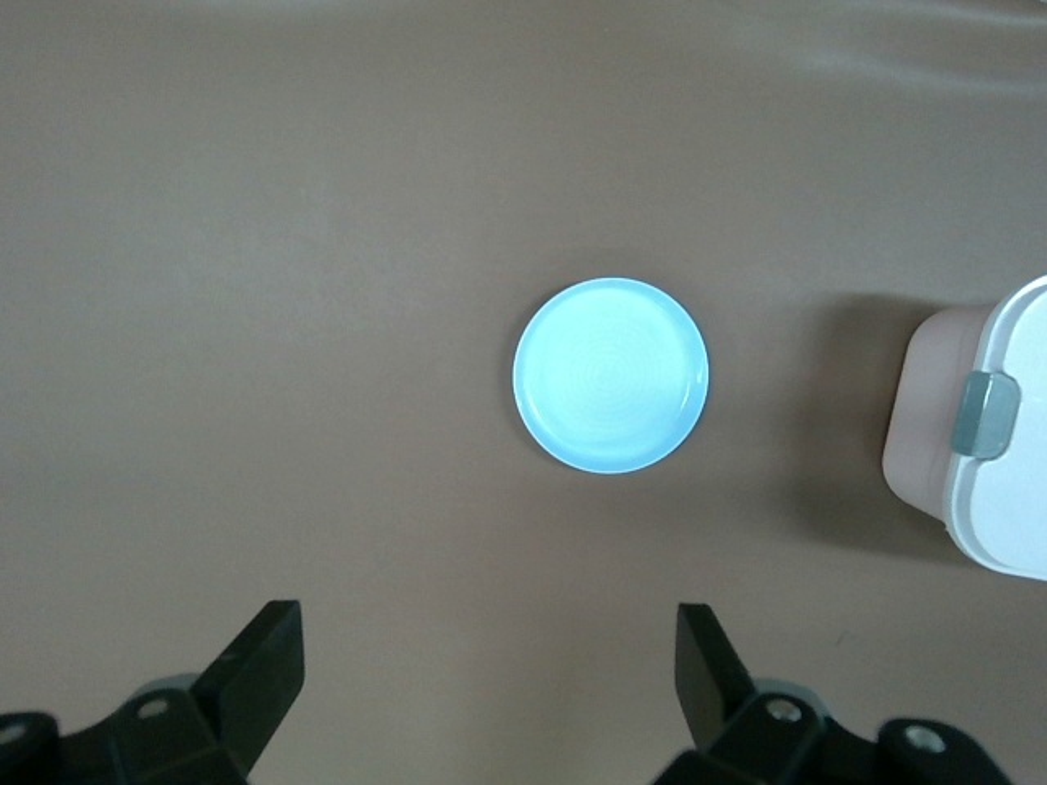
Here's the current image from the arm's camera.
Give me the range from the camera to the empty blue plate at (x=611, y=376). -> The empty blue plate at (x=611, y=376) sits about 61.6 centimetres away.
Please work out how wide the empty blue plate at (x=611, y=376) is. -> I'd put it at 18.8 centimetres.
